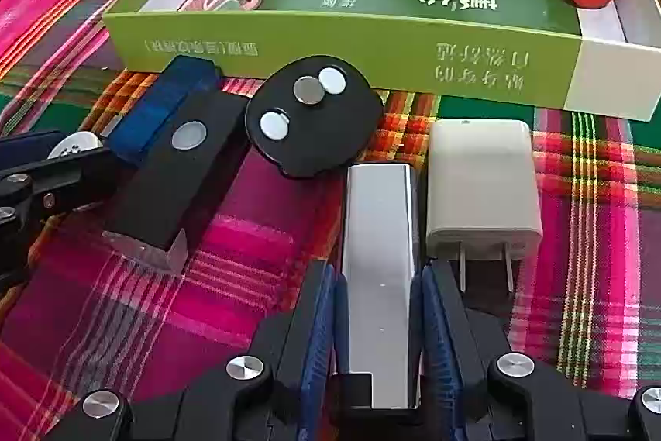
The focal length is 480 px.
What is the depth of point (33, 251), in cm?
15.0
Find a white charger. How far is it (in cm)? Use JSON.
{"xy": [481, 162], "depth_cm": 13.7}
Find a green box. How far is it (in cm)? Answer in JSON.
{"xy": [550, 53], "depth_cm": 15.4}
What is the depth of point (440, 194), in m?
0.132
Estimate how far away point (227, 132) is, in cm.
15.3
